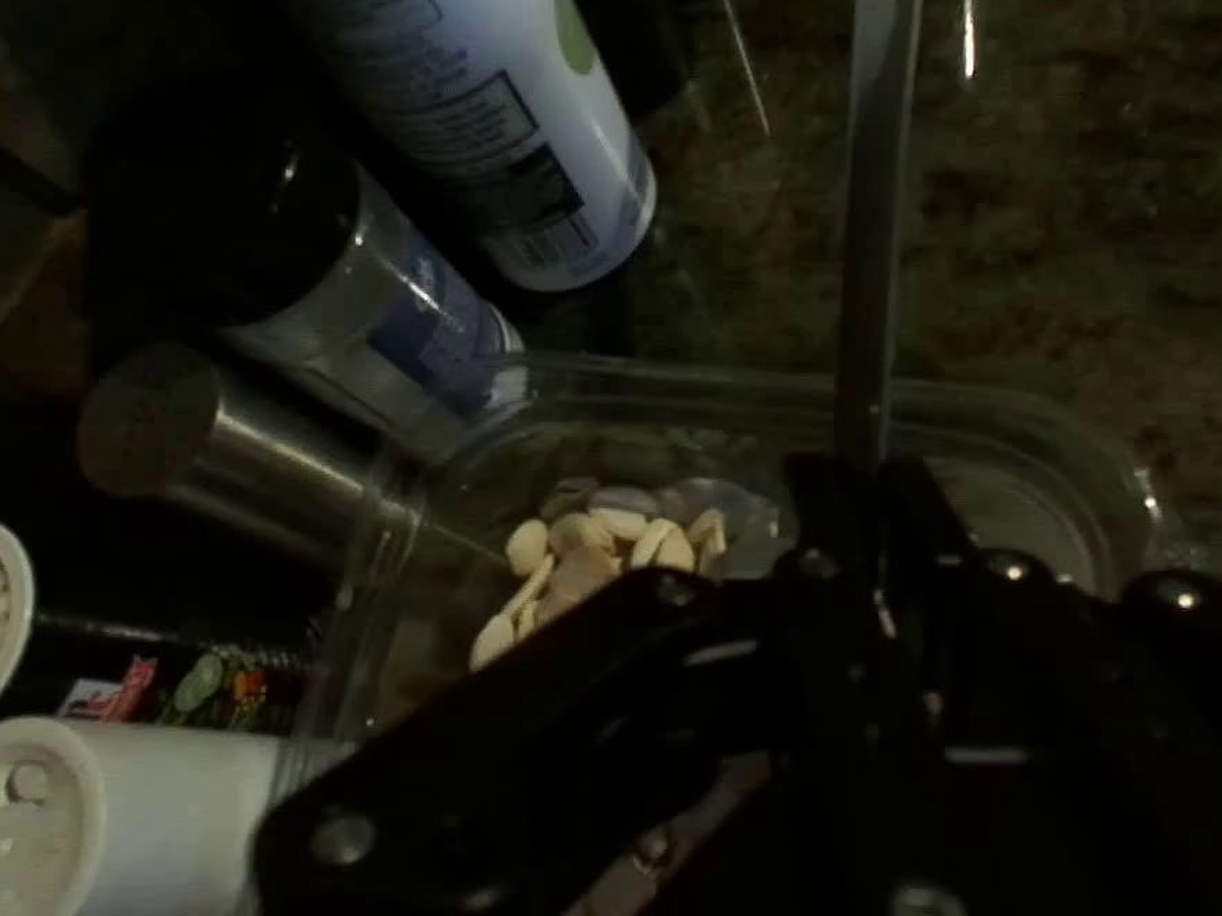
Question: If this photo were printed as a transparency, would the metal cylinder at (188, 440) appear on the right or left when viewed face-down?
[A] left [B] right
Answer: [B]

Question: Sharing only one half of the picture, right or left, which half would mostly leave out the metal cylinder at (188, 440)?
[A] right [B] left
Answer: [A]

